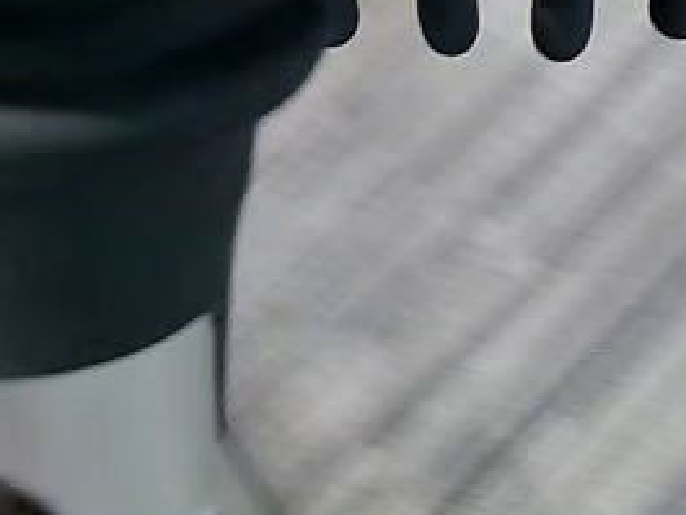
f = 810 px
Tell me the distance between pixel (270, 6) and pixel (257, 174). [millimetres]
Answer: 772 millimetres
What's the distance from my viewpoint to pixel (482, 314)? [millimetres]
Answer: 706 millimetres
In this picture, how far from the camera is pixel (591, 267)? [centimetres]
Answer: 67.7 centimetres
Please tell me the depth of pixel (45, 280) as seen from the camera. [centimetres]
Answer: 9.8 centimetres
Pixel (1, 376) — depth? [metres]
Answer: 0.105 metres
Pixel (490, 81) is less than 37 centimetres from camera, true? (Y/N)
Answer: N
